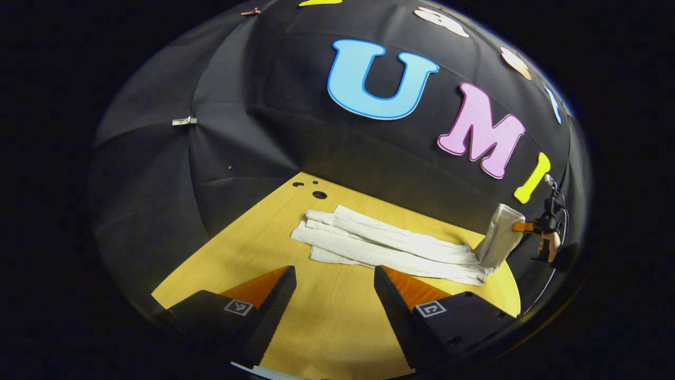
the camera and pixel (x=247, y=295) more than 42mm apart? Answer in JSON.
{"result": true}
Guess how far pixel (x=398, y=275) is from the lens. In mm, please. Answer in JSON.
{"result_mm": 124}
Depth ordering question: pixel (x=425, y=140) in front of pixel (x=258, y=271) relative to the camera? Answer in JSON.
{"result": false}
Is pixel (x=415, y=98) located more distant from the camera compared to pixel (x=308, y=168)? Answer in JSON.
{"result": false}
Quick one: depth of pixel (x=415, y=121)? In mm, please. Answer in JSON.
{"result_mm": 424}
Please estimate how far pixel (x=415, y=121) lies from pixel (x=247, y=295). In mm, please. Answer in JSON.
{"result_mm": 559}
